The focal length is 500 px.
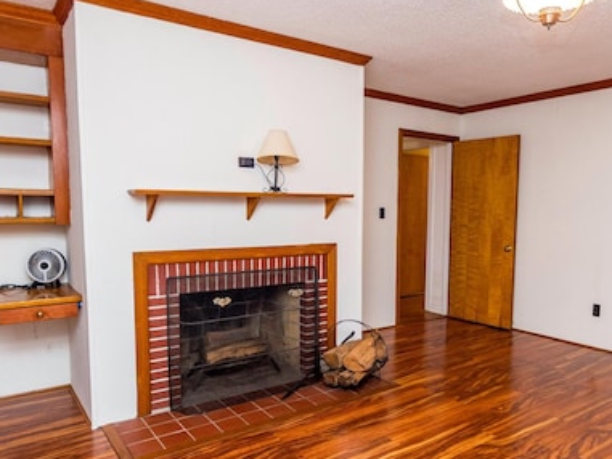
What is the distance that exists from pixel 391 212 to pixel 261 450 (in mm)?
3139

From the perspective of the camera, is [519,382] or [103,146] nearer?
[103,146]

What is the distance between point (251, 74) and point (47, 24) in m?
1.19

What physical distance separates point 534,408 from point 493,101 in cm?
339

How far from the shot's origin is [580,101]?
4424 mm

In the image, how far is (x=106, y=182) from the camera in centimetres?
295

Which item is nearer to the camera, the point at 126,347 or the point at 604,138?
the point at 126,347

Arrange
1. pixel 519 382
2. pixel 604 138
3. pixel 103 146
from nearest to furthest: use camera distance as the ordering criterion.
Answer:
1. pixel 103 146
2. pixel 519 382
3. pixel 604 138

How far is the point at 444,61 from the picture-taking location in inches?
152

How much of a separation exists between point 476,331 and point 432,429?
2434 millimetres

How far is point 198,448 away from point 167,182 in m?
1.55

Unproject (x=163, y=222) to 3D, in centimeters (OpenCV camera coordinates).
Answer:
(-85, -4, 314)

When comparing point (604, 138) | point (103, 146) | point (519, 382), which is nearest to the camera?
point (103, 146)

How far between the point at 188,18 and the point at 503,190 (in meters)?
3.44

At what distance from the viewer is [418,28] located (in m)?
3.20

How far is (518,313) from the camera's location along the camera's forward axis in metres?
4.97

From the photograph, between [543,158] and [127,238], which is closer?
[127,238]

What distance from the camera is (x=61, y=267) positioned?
136 inches

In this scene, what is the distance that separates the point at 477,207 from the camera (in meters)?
5.27

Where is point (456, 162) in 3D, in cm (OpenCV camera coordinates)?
(172, -75, 550)

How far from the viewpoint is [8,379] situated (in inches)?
135

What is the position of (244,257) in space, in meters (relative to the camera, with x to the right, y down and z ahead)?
(-0.39, 0.19, 3.37)

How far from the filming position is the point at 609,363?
3.86 metres
